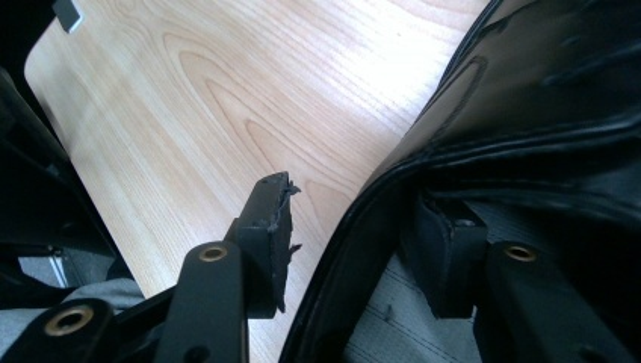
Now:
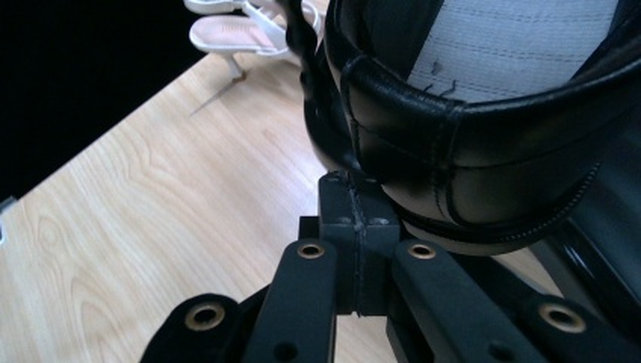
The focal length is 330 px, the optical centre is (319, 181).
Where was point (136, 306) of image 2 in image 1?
[242, 41]
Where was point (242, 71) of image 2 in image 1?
out of view
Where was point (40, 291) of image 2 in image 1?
[132, 54]
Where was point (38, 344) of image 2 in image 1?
[145, 99]
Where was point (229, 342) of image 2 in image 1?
on the gripper
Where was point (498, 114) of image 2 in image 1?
moved
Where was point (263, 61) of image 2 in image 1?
out of view
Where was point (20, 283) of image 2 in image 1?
[111, 52]
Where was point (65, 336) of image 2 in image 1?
[170, 87]
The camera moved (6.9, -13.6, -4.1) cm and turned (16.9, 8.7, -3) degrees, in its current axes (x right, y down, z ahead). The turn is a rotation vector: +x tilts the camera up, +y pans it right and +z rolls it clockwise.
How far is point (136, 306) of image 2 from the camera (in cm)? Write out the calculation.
Same point in image 1: (242, 41)
Lens distortion: small
Without the rotation = (242, 41) rotated by (-16.9, -8.7, 3) degrees = (200, 137)
Parallax in y = 137 − 306 = -169 px
Pixels from centre = 137 − 181 = -44 px
Depth = (focal length × move down − pixels from centre × move ahead) / parallax = (330 × (-13.6) − (-44) × (-4.1)) / (-169) = (-4488 − 180.4) / (-169) = -4668.4 / (-169) = 27.6 cm
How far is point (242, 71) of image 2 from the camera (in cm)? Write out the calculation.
Same point in image 1: out of view, so can't triangulate
Depth ≈ 38.4 cm
